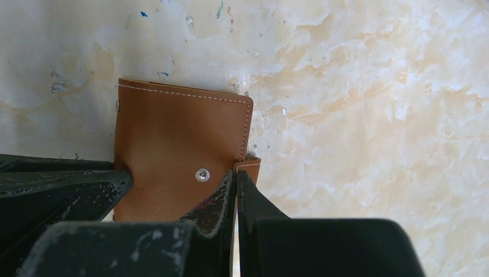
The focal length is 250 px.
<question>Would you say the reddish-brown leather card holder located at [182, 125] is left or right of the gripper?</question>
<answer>Left.</answer>
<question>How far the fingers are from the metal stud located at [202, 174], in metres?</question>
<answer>Approx. 0.026 metres.</answer>
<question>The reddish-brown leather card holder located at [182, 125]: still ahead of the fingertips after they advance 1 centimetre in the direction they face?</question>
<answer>Yes.</answer>
